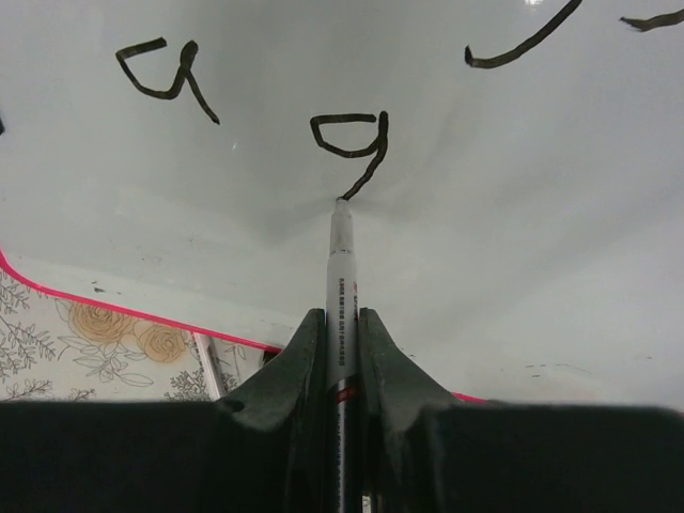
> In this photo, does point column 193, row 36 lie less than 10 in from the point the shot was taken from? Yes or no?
yes
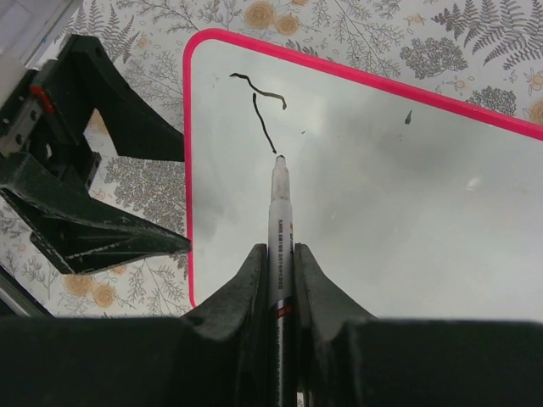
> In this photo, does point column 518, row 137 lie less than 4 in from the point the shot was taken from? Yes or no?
no
